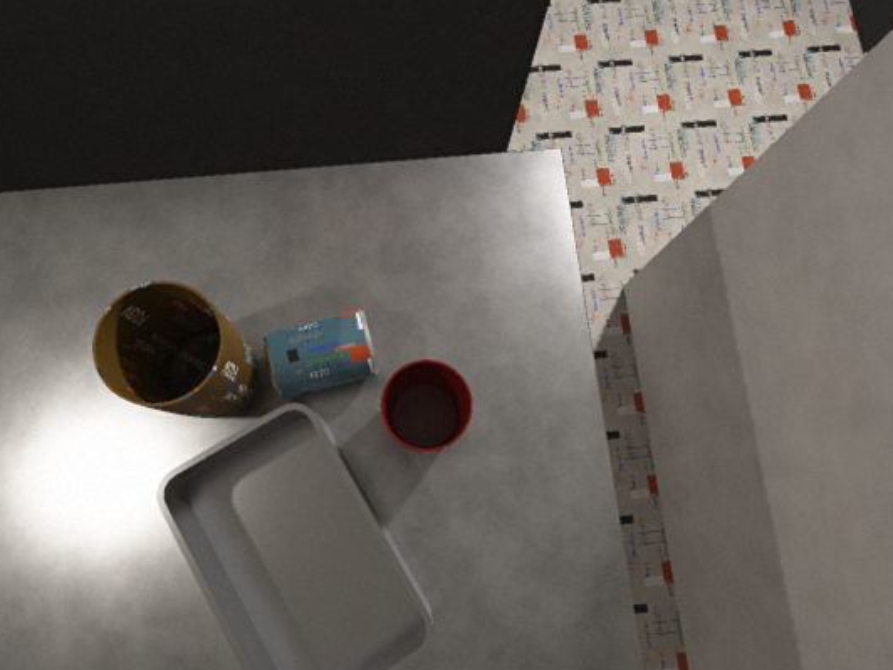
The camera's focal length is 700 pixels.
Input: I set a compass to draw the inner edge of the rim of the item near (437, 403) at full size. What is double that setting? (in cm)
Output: approximately 8.4 cm
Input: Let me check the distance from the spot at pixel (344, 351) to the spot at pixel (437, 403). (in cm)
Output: approximately 12.8 cm
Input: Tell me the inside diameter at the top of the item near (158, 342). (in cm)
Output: approximately 10.7 cm
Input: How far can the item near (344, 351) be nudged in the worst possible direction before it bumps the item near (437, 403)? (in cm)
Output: approximately 2.6 cm
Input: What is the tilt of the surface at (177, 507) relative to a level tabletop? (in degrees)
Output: approximately 89 degrees
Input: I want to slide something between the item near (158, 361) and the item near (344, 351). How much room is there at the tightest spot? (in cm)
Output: approximately 1.6 cm
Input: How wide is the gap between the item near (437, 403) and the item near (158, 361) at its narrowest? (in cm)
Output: approximately 14.1 cm
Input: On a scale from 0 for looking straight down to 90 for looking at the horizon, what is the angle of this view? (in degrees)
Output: approximately 13 degrees
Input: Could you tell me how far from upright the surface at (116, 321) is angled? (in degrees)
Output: approximately 1 degree
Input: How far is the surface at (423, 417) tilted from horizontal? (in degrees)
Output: approximately 0 degrees
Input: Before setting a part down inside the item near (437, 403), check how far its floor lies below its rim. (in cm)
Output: approximately 11.0 cm
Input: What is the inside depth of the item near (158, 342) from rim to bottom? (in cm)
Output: approximately 17.9 cm
